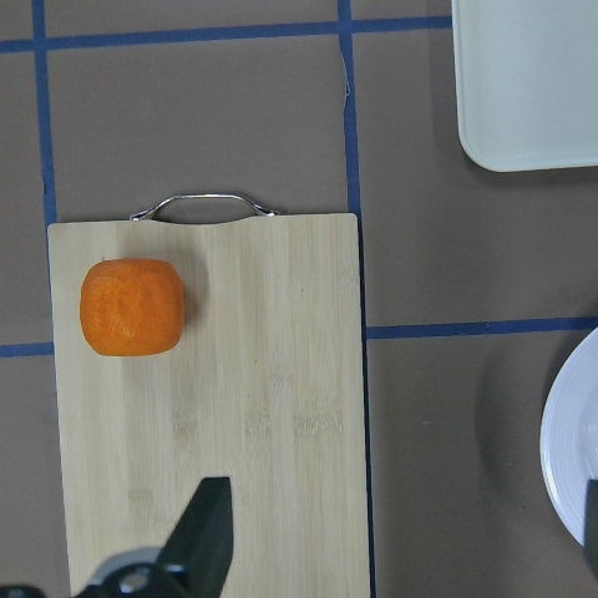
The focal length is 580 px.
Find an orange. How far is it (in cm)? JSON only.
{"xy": [132, 295], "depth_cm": 38.3}
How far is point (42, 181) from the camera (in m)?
0.460
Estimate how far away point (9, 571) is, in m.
0.480
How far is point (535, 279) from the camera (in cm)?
45.5
